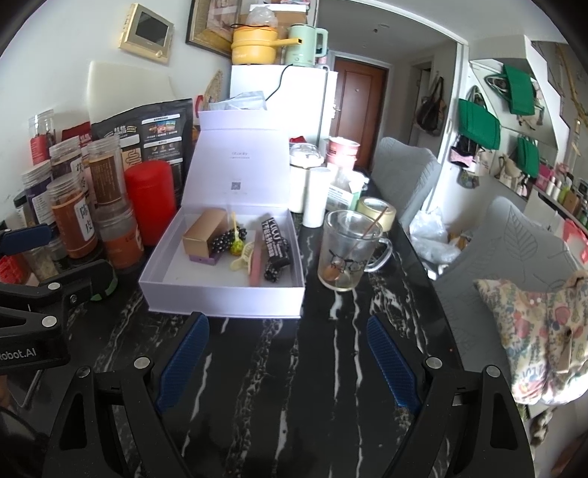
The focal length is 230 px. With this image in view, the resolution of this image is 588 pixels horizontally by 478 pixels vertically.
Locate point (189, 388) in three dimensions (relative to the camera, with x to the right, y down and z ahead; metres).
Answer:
(-0.117, 0.167, 0.201)

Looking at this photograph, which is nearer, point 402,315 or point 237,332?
point 237,332

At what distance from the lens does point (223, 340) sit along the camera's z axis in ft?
0.868

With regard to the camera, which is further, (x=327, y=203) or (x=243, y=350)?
(x=327, y=203)

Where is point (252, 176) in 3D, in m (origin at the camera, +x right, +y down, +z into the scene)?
(-0.087, -0.133, 0.471)

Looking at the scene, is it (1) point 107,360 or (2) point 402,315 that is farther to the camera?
(2) point 402,315

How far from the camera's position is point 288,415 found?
19.4cm

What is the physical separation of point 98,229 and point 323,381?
39.4 centimetres

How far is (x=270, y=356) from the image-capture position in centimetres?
25.5

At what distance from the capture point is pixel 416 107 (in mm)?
2419

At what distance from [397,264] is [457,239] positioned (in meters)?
1.768

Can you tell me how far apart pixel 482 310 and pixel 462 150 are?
170.2 cm

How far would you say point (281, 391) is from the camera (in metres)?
0.218

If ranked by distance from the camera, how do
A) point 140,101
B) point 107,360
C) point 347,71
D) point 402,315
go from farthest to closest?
1. point 347,71
2. point 140,101
3. point 402,315
4. point 107,360

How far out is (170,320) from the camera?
273mm

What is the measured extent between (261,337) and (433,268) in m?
1.683

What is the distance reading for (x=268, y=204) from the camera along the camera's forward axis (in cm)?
45.4

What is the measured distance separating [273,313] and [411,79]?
340.5cm

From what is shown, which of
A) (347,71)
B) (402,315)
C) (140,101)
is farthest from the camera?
(347,71)

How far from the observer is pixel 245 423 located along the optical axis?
180 mm

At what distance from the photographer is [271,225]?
1.354 feet

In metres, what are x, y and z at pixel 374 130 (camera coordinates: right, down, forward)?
(1.393, -1.886, 3.508)

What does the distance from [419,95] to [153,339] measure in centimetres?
341.4
